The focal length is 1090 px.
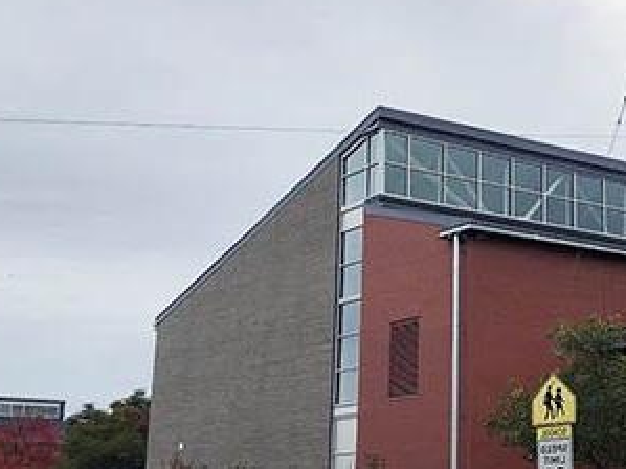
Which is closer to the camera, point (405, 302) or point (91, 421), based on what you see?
point (405, 302)

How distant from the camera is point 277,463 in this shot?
36.2 meters

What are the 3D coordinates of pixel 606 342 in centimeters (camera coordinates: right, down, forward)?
(426, 156, 1554)

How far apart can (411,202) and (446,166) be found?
2.08 meters

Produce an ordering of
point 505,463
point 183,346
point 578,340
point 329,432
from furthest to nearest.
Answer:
1. point 183,346
2. point 329,432
3. point 505,463
4. point 578,340

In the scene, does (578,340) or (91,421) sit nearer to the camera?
(578,340)

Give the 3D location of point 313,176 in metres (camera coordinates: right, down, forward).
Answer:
(0.04, -1.96, 38.03)

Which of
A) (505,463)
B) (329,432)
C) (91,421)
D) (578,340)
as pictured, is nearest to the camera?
(578,340)

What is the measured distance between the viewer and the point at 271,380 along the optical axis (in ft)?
124

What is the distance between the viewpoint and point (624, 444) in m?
15.2

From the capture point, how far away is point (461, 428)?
2789 centimetres

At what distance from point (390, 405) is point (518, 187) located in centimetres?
978

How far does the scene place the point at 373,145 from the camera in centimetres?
3469

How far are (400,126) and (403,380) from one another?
854cm

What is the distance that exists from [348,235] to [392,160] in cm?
287

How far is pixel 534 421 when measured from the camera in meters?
14.2

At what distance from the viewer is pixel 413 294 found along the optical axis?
30964 millimetres

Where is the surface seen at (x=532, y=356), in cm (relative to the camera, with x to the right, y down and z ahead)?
(598, 333, 2933)

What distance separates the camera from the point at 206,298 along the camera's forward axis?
144ft

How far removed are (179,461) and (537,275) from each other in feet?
60.3

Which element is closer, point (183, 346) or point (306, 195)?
point (306, 195)

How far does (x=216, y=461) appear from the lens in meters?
40.5

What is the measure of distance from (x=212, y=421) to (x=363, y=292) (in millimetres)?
10976
